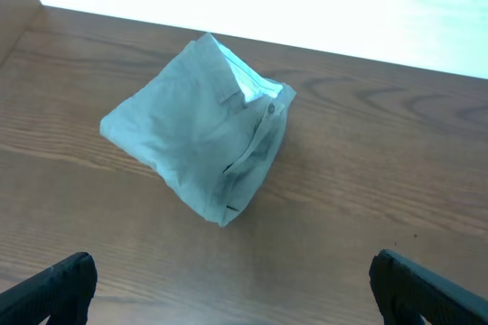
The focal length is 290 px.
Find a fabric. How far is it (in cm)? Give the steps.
Pixel: (199, 125)
Edges: (155, 77), (268, 170)
Apparent size = √((268 − 155)² + (170 − 77)²) = 146 px
True size ≈ 25.5 cm
Depth = focal length × true size / apparent size = 290 × 25.5 / 146 = 50.7 cm
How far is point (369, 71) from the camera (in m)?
0.611
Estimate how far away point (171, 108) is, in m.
0.500
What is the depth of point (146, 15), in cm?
62.7
